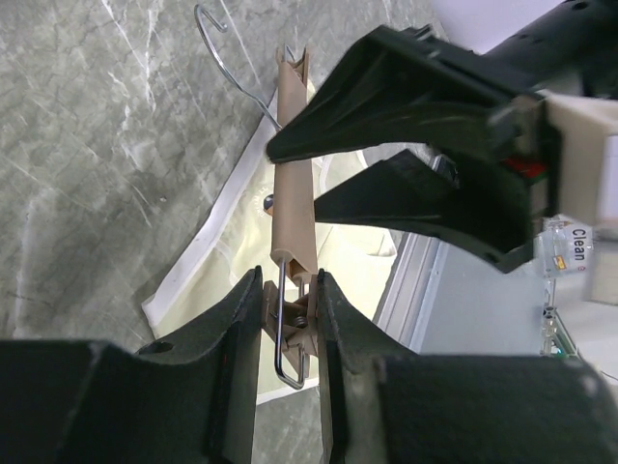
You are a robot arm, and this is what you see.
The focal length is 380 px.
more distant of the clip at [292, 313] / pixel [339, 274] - pixel [339, 274]
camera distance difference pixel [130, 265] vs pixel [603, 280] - 136 mm
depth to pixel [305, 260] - 171 mm
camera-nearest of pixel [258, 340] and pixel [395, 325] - pixel [258, 340]
